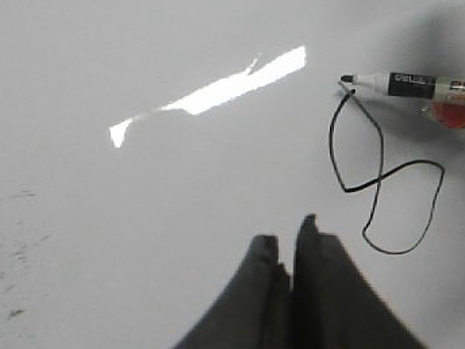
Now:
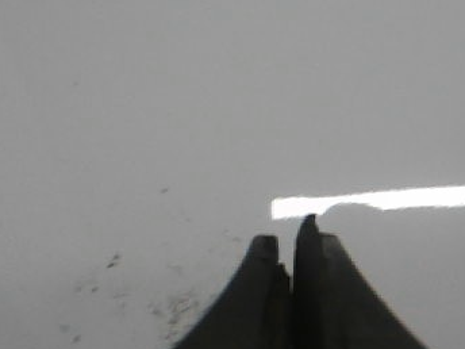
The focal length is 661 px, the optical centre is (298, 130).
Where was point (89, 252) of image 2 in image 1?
out of view
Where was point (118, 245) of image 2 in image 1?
out of view
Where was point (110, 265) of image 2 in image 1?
out of view
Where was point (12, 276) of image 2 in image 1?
out of view
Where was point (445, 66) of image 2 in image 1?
out of view
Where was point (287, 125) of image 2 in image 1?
out of view
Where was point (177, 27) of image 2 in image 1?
out of view
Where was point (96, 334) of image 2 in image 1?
out of view
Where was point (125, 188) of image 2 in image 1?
out of view
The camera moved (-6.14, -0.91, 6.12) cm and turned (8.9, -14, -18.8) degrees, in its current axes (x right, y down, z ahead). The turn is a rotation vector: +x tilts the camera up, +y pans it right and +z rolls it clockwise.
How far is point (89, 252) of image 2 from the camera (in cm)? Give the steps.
Match in image 1: out of view, so can't triangulate
Depth by eye ≈ 31.5 cm
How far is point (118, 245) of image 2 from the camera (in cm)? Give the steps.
Match in image 1: out of view, so can't triangulate
Depth by eye ≈ 31.6 cm
